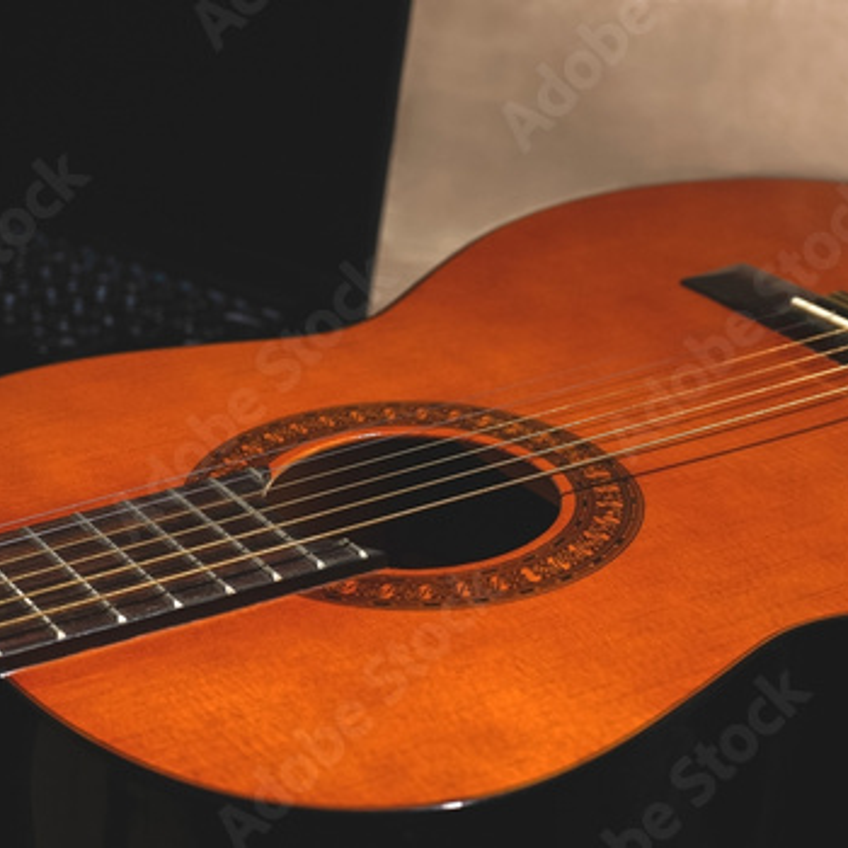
The z-distance from the camera to the laptop keyboard is 42.8 inches.
Measured point to point, the laptop keyboard at 15,277 and the fret wire at 265,522 are 14.6 inches apart.
